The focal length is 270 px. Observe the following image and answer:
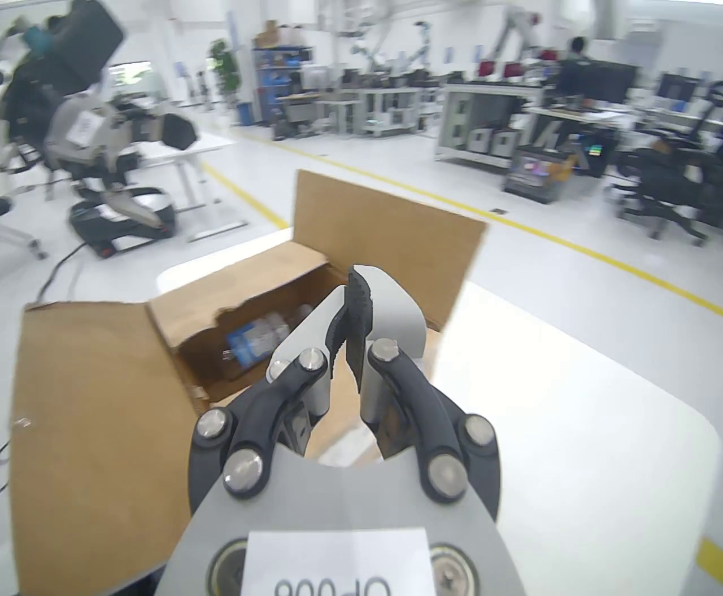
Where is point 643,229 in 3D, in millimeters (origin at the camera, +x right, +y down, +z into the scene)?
(2369, -475, 2024)

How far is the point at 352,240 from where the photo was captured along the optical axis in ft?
1.230

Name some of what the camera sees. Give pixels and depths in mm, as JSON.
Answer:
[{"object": "bottle", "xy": [253, 333], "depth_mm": 440}]

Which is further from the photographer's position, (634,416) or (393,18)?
(393,18)

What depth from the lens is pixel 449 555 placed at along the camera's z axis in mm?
48

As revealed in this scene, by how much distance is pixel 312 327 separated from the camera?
0.335 feet

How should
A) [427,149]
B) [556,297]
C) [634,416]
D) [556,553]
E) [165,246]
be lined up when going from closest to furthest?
[556,553]
[634,416]
[556,297]
[165,246]
[427,149]

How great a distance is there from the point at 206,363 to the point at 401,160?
379.8 centimetres

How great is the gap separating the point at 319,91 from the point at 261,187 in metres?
3.341

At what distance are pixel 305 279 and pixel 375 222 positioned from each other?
0.190 metres

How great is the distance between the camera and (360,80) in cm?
465.9

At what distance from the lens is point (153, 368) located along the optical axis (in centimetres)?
26.1

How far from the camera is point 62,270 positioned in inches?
69.87

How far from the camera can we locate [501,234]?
202.7 centimetres

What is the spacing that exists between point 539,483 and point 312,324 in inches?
15.50

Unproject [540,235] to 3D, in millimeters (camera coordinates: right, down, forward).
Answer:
(1429, -404, 2002)

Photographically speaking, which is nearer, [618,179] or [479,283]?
[479,283]

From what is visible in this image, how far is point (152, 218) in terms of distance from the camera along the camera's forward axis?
0.273 meters
